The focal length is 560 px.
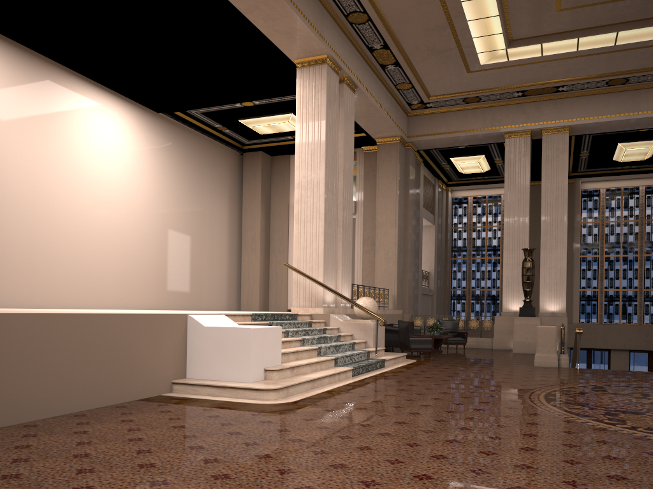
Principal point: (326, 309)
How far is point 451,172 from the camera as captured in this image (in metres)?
21.8

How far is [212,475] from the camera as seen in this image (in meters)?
3.48

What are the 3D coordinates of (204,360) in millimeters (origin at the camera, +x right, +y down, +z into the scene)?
(-1525, 640, 7015)

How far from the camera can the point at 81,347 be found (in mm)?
5542

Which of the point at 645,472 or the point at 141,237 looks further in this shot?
the point at 141,237

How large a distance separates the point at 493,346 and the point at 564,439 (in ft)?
39.2

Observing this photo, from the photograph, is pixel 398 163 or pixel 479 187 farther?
pixel 479 187

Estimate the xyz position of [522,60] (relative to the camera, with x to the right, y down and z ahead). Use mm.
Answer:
(4854, -6150, 13906)

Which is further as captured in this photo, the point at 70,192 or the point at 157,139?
the point at 157,139

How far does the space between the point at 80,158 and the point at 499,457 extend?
12.1 m

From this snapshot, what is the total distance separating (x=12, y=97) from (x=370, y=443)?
10923 mm

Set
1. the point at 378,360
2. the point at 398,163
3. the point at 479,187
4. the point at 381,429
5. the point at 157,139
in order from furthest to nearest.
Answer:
1. the point at 479,187
2. the point at 398,163
3. the point at 157,139
4. the point at 378,360
5. the point at 381,429

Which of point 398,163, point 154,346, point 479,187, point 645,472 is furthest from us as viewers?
point 479,187

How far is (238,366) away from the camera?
6830 mm

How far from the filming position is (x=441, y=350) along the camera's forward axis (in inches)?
586

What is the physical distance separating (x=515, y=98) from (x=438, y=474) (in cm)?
1515

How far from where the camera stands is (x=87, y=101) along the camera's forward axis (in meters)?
13.1

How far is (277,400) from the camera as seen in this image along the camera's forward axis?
6412mm

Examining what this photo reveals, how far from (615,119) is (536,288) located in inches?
331

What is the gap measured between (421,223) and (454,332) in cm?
529

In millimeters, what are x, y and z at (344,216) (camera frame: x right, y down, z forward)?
(414, -2100, 12791)

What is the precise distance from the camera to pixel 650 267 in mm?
21486

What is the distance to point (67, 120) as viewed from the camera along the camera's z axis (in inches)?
493
